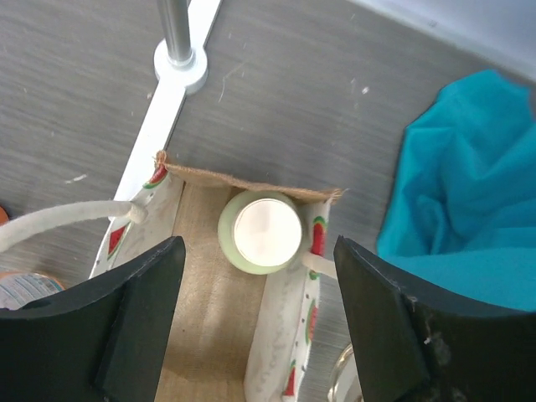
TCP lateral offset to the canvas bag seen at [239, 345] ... Left: 2.5cm
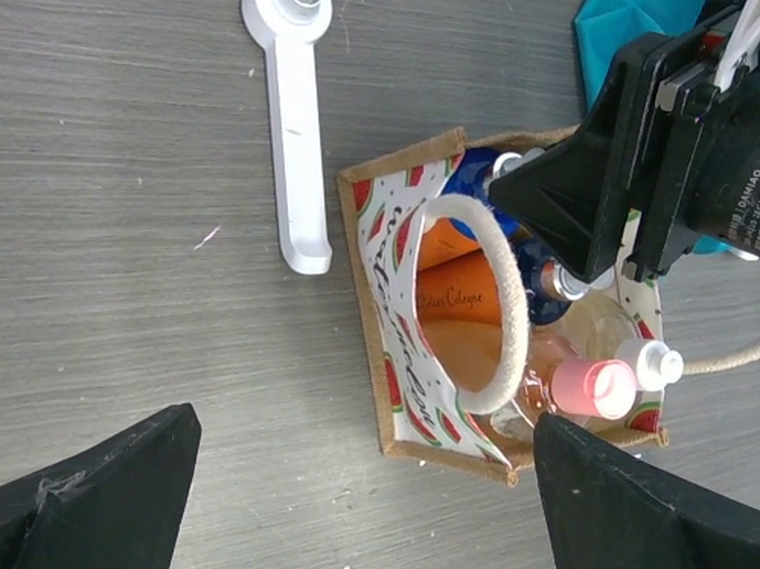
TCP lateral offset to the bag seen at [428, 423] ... Right: 3.9cm
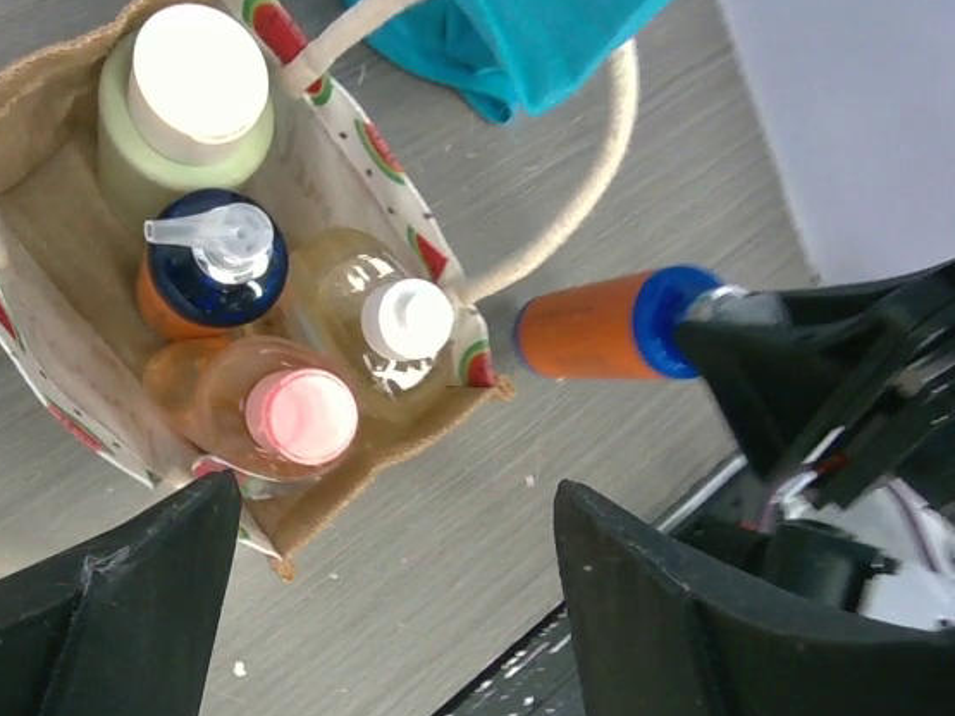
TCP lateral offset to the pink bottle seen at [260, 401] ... Left: 4.5cm
